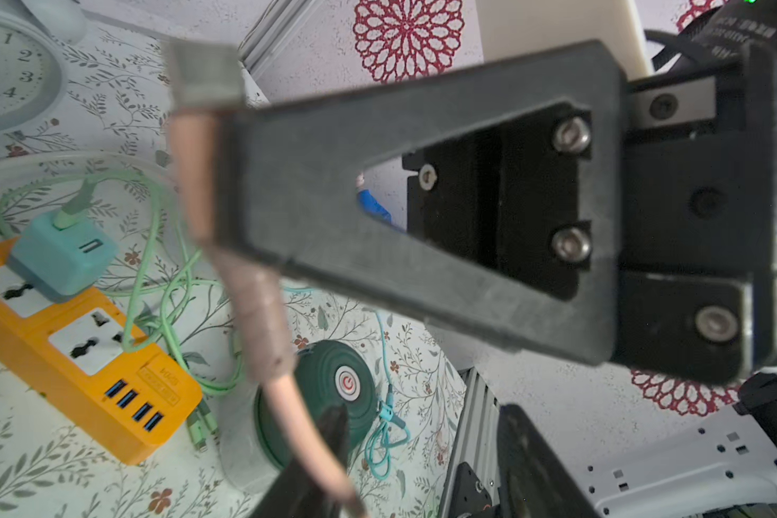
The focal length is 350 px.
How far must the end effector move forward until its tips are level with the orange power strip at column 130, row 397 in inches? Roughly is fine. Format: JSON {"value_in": 4}
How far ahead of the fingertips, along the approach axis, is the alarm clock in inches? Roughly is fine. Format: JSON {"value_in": 7}
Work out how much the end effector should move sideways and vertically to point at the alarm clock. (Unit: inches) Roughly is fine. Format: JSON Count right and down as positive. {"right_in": -10, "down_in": -4}
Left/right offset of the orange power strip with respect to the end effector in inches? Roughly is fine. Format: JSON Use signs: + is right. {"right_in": -8}
